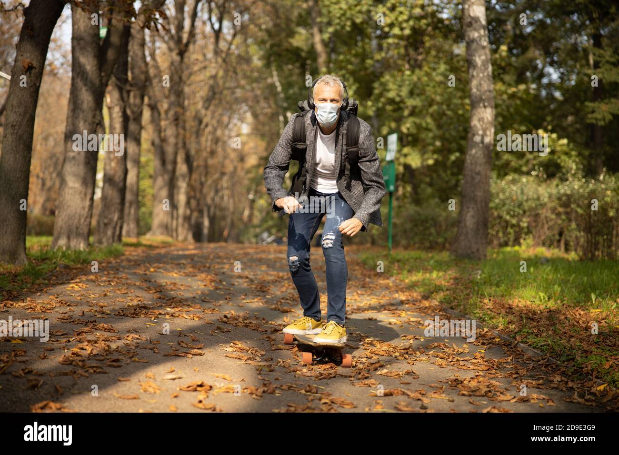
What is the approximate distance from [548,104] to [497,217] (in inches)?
442

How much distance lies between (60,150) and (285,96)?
2690 cm

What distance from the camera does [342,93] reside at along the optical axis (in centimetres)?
476

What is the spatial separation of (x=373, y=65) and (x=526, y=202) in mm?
10697

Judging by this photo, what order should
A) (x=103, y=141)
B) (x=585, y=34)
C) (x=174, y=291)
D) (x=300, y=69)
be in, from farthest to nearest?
(x=300, y=69)
(x=585, y=34)
(x=103, y=141)
(x=174, y=291)

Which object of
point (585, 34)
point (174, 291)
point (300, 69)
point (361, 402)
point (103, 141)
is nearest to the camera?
point (361, 402)

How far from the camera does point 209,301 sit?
26.3ft

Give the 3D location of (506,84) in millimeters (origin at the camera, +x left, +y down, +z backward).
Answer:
(-6928, -5052, -21359)

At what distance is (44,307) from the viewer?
247 inches

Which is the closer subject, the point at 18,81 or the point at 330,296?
the point at 330,296

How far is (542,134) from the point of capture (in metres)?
20.9

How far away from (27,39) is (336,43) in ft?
65.2

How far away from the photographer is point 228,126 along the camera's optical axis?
123 feet

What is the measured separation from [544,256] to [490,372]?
9.29 m

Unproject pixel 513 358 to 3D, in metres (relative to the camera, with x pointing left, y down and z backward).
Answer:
(-1.87, 1.20, -5.59)

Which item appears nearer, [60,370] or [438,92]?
[60,370]

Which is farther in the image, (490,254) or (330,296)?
(490,254)

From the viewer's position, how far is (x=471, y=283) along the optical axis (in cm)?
926

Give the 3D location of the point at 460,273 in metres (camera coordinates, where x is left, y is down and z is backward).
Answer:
(-2.60, 0.80, -10.48)

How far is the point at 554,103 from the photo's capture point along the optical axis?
2553 centimetres

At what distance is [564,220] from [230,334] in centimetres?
1208

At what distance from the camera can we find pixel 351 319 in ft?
24.4

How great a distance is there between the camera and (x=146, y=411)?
3.51 metres
